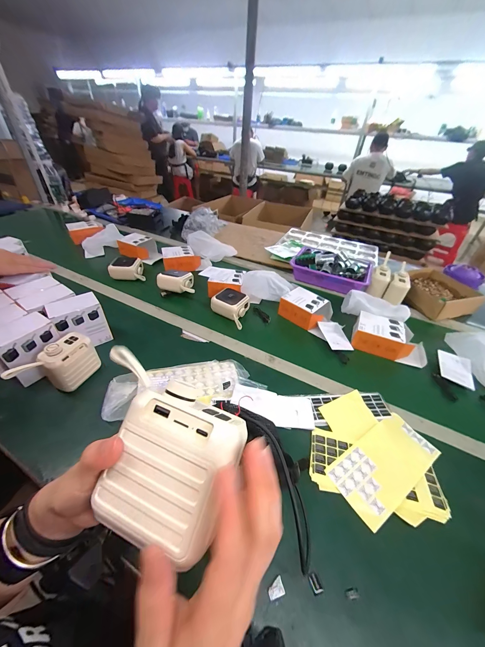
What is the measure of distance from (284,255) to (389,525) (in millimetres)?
900

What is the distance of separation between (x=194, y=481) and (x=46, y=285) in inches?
25.78

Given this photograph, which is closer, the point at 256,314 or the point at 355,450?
the point at 355,450

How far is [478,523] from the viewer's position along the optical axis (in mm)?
362

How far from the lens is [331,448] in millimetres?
430

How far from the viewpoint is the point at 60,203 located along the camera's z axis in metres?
1.494

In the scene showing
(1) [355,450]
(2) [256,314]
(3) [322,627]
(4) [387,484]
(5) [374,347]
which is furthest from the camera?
(2) [256,314]

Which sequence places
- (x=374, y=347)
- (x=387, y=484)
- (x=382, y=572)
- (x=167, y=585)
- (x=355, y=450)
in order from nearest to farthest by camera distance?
1. (x=167, y=585)
2. (x=382, y=572)
3. (x=387, y=484)
4. (x=355, y=450)
5. (x=374, y=347)

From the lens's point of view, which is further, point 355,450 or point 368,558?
point 355,450

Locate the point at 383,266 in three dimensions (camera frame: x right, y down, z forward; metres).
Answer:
(0.486, -0.197, 0.828)

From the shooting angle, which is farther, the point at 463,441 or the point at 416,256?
the point at 416,256

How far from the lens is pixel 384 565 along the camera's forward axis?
317 millimetres

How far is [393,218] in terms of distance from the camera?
2071 millimetres

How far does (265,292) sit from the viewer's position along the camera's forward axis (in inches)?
30.55

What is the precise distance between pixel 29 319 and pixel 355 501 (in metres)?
0.683

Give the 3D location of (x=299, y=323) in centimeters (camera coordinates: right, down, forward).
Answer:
(16.6, -0.1, 70.9)

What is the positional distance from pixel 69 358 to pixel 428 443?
0.696 m

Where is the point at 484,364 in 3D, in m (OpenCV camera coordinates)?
(0.582, 0.098, 0.579)

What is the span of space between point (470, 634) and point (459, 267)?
1.070 m

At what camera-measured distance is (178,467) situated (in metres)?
0.157

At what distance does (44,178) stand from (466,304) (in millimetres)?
2094

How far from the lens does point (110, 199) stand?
139.0 cm

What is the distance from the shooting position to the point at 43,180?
141.5cm
